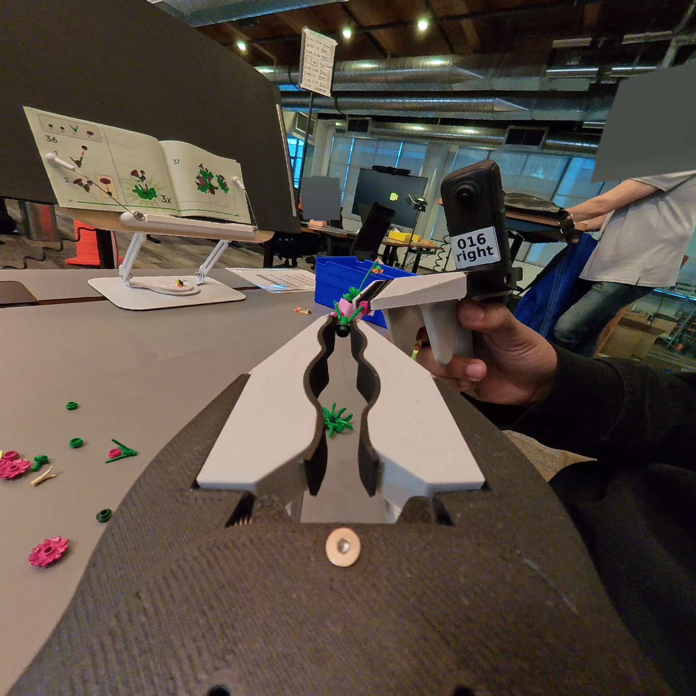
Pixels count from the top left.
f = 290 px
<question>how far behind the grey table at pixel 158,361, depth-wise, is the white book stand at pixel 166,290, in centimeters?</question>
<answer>18.6</answer>
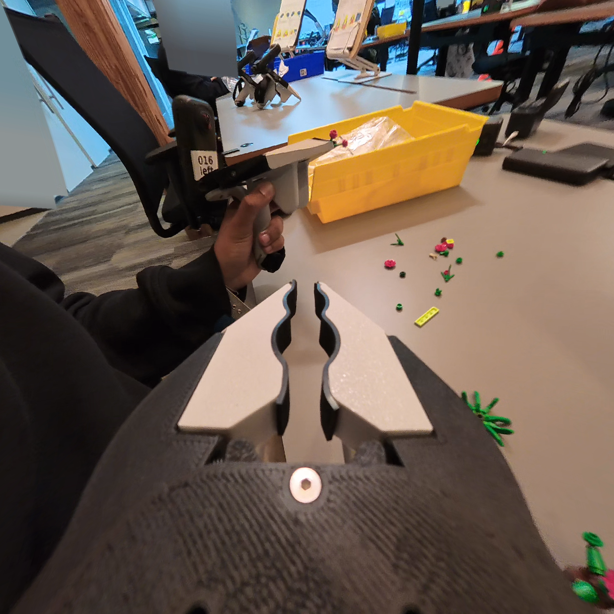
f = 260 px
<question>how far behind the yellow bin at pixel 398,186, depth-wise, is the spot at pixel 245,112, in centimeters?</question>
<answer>59.9</answer>
